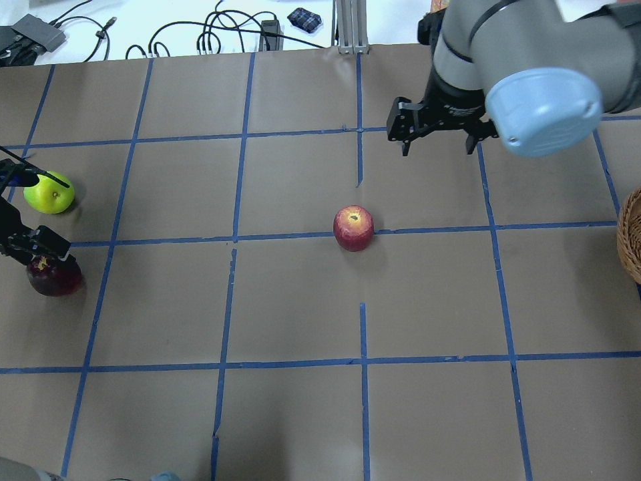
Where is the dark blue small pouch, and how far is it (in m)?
(306, 21), 1.203 m
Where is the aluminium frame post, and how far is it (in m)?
(349, 31), 1.007 m
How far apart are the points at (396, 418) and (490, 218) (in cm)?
40.0
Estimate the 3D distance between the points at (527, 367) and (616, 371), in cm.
14.3
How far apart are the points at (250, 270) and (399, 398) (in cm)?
35.1
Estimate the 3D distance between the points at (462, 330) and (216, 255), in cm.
46.9
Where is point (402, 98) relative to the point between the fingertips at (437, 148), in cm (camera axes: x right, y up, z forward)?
-6.1, 4.3, -9.5
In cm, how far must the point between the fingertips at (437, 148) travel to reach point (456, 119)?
12.8
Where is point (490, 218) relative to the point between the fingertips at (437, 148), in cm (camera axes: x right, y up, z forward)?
14.0, -9.0, 21.6
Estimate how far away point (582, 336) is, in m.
0.783
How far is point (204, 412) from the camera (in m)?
0.766
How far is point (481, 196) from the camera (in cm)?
90.2
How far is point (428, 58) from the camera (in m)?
1.049
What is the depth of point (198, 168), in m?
0.966
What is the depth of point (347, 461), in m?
0.721
